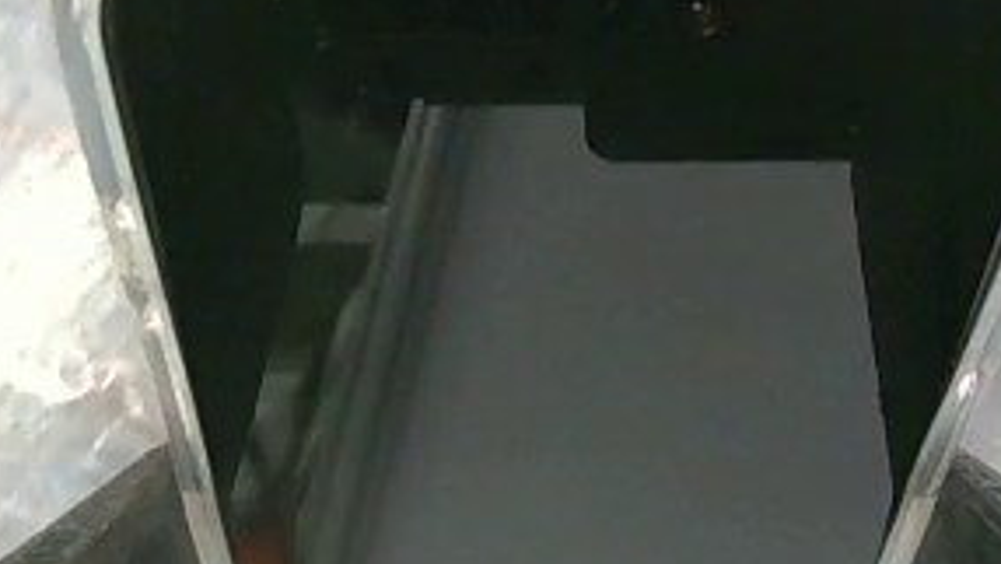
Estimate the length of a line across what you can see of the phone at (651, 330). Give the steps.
Physical size ≈ 7.4 cm
Edge pixels: (135, 295), (990, 353)
Size in the image = √((990 - 135)² + (353 - 295)²) = 857 px
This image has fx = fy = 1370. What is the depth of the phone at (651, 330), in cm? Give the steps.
Distance = focal length · physical size / size in the image = 1370 · 7.4 / 857 = 11.8 cm
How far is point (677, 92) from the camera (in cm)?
10.1
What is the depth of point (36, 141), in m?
0.198
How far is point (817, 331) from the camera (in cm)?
11.9
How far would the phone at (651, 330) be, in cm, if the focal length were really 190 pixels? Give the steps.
Distance = focal length · physical size / size in the image = 190 · 7.4 / 857 = 1.6 cm
